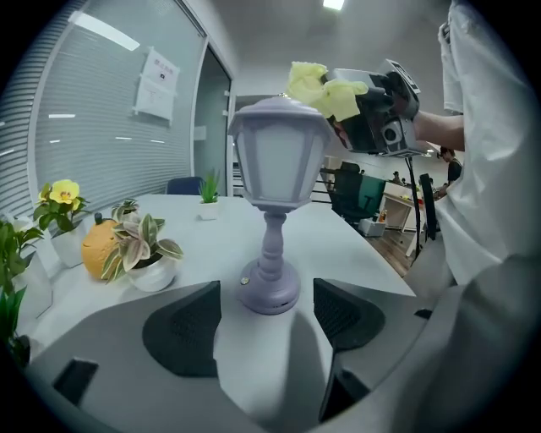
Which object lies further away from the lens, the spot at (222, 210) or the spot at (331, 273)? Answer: the spot at (222, 210)
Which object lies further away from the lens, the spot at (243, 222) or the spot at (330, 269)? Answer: the spot at (243, 222)
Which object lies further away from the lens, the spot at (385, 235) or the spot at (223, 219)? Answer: the spot at (385, 235)
